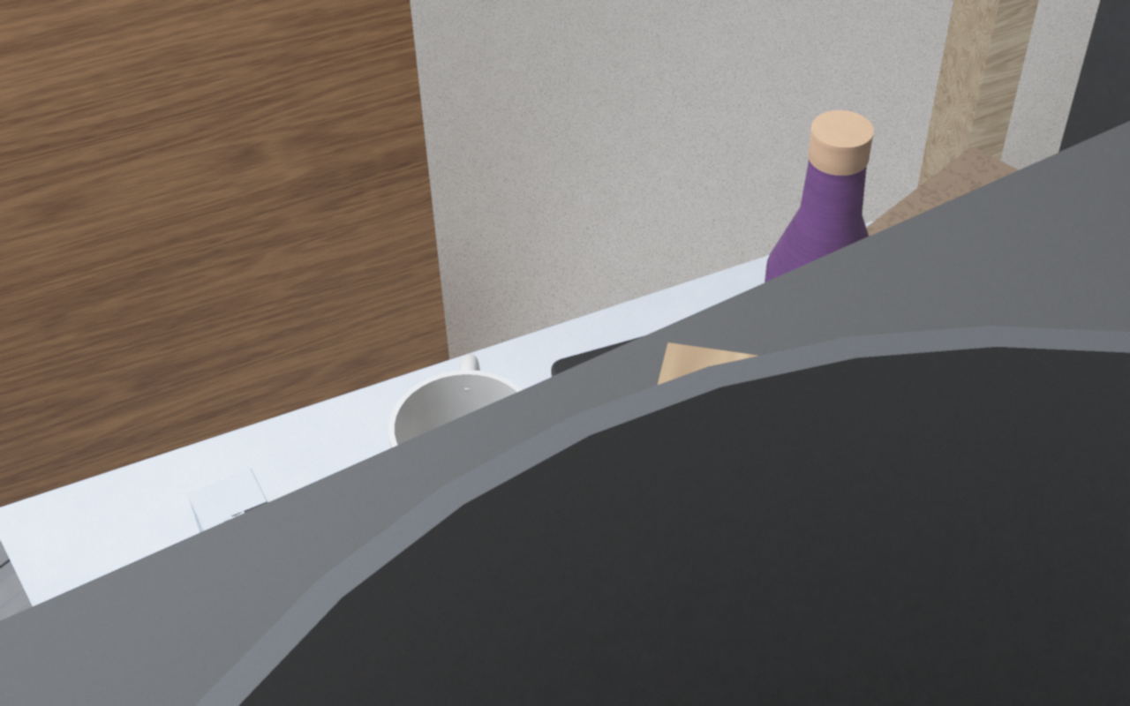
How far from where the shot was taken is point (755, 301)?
0.290 meters

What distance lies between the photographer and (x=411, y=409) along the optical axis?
31.90 inches

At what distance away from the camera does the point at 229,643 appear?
0.778ft

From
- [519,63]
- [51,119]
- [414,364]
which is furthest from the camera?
[519,63]

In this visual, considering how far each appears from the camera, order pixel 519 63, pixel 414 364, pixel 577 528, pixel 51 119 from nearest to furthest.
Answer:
pixel 577 528
pixel 51 119
pixel 414 364
pixel 519 63

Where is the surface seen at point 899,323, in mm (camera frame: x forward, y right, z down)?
(285, 65, -6)

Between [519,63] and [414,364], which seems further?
[519,63]

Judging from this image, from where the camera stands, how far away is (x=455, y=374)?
81.3 cm

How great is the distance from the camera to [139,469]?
876mm

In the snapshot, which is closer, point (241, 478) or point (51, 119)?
point (241, 478)

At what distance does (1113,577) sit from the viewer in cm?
17.0

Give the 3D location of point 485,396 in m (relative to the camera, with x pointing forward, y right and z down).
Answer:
(0.824, -0.045, 0.024)

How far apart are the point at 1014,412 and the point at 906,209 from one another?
29.65 inches

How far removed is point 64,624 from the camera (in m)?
0.240

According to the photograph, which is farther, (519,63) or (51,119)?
(519,63)

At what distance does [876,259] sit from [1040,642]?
12.9 centimetres

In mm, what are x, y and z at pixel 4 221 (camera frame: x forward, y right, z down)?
(1359, -518, -122)

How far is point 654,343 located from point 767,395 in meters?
0.136

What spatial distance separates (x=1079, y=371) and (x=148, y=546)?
0.753 meters

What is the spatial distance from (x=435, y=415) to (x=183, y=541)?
0.578m

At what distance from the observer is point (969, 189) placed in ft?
2.941

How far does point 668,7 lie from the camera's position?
2.700 meters
